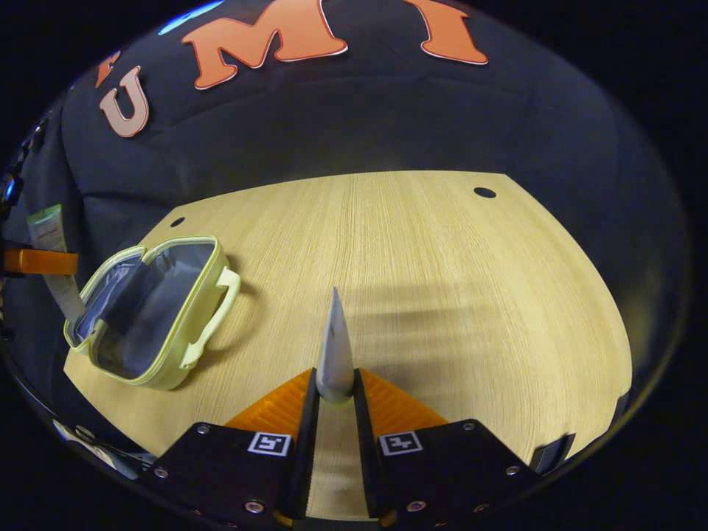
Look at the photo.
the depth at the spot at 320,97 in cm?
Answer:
41
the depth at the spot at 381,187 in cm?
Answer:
52
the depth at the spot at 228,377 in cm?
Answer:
23
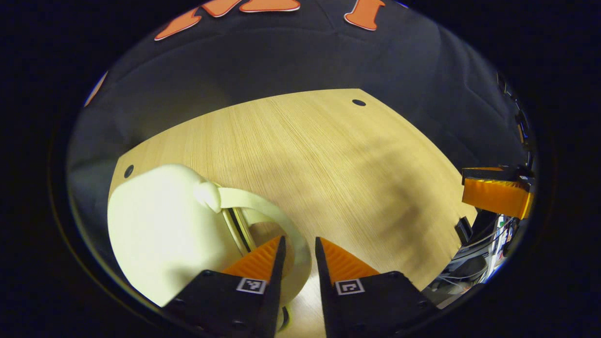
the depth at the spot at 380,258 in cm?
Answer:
20
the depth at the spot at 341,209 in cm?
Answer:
27
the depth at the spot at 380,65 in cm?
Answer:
47
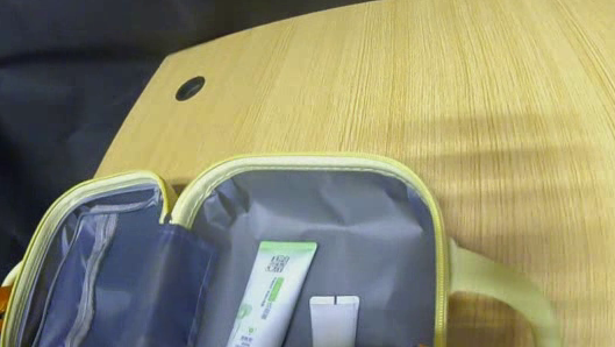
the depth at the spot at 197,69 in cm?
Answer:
59
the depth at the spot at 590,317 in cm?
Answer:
19
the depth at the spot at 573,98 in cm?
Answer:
29
